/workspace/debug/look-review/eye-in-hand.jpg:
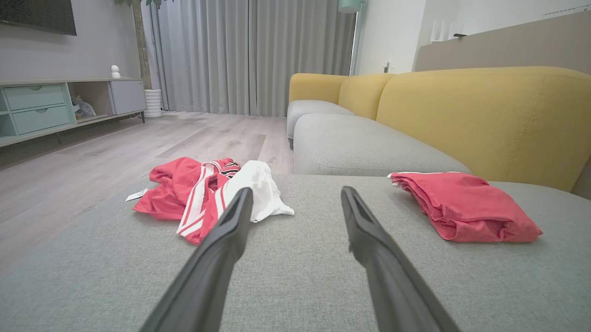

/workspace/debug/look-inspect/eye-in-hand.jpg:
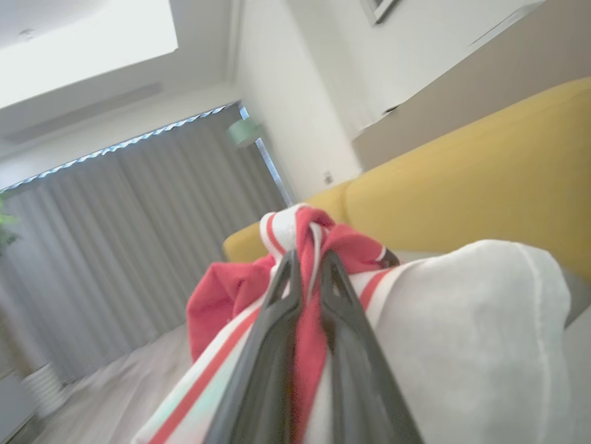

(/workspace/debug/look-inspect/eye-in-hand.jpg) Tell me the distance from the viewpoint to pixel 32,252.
3.05 meters
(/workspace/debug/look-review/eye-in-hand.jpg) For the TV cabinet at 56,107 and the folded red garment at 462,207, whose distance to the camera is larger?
The TV cabinet
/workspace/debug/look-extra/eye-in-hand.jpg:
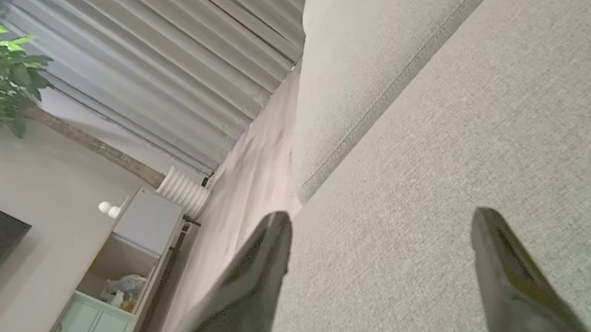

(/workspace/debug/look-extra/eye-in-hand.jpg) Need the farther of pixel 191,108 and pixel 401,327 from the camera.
Pixel 191,108
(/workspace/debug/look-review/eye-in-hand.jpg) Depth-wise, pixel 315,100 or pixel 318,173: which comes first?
Pixel 318,173
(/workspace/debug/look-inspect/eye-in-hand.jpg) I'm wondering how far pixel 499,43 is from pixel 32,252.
4.01 meters
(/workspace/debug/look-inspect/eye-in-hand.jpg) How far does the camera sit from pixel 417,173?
1.00 meters
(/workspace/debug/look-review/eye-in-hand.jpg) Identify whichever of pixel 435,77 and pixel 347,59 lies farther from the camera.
Pixel 347,59
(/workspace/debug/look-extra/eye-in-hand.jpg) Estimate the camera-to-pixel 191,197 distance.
3.59 meters
